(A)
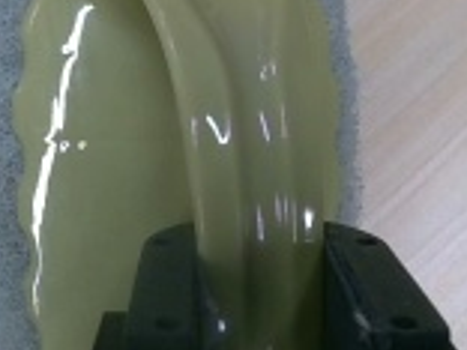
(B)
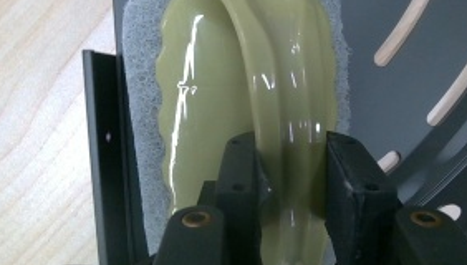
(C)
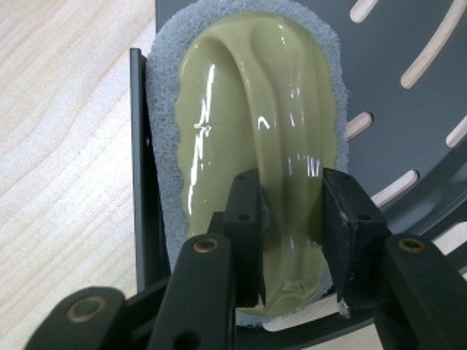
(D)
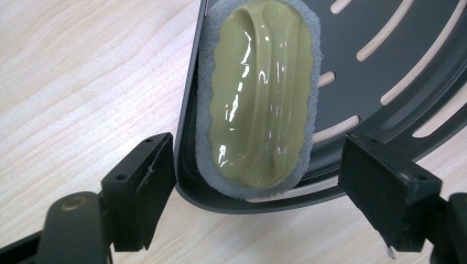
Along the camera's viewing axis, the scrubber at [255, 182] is 5.8 inches out.
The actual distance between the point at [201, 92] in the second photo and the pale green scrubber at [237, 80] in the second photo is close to 0.5 inches.
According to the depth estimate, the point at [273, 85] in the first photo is 3.9 inches from the camera.
